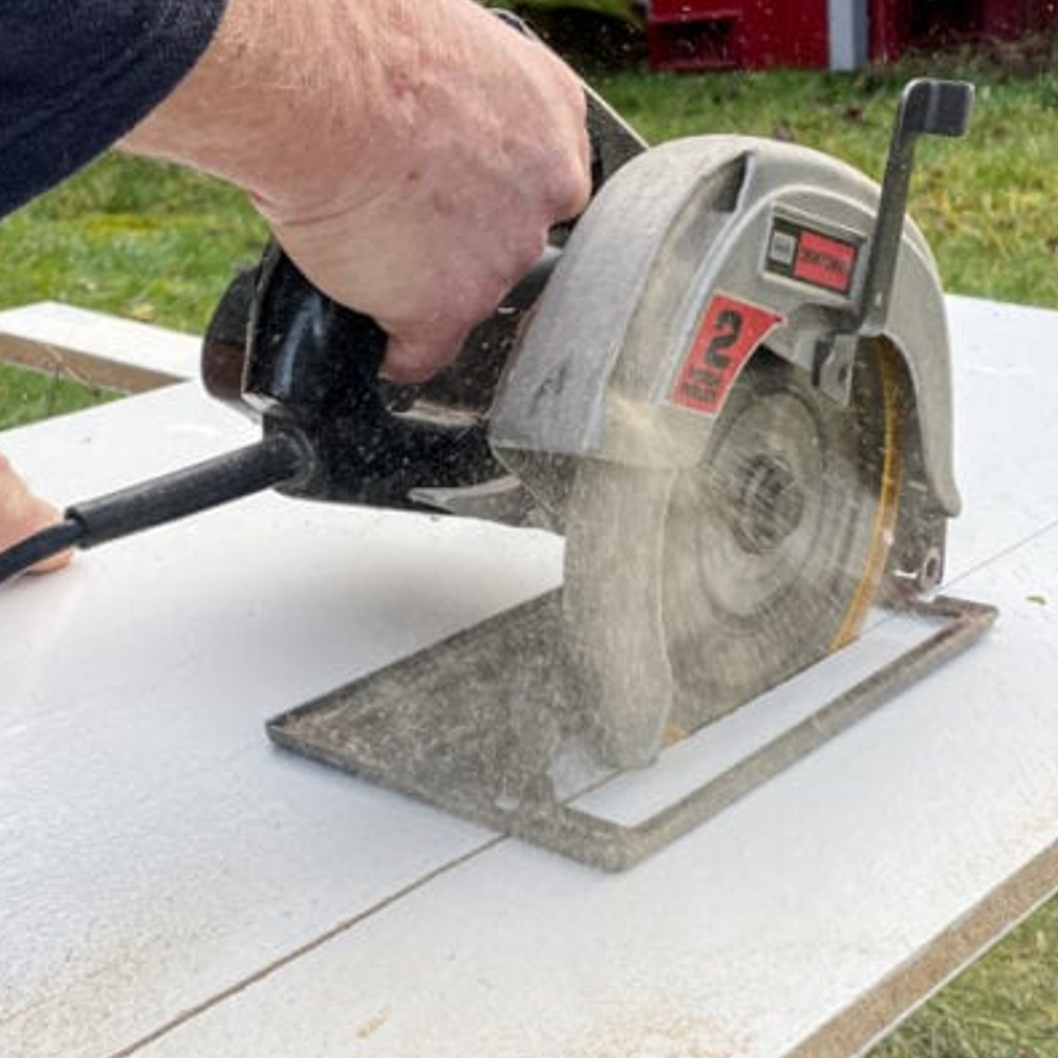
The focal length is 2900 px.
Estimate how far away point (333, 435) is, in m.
0.944
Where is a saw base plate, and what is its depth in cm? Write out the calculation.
Pixel: (539, 732)
Opposite edges: (285, 748), (987, 628)
Apparent size = sqrt((987 - 285)^2 + (748 - 628)^2) = 712 px
True size: about 23.8 cm
Distance = focal length * true size / apparent size = 2900 * 23.8 / 712 = 96.9 cm
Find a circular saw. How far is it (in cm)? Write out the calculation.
Pixel: (649, 464)
Opposite edges: (290, 745), (965, 119)
Apparent size = sqrt((965 - 290)^2 + (745 - 119)^2) = 921 px
True size: about 30.0 cm
Distance = focal length * true size / apparent size = 2900 * 30.0 / 921 = 94.5 cm
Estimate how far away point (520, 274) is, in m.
0.913
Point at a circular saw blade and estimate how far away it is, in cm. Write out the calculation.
Pixel: (727, 555)
Opposite edges: (585, 713), (887, 373)
Apparent size = sqrt((887 - 585)^2 + (713 - 373)^2) = 455 px
True size: about 15.1 cm
Distance = focal length * true size / apparent size = 2900 * 15.1 / 455 = 96.2 cm
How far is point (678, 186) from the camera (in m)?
0.891
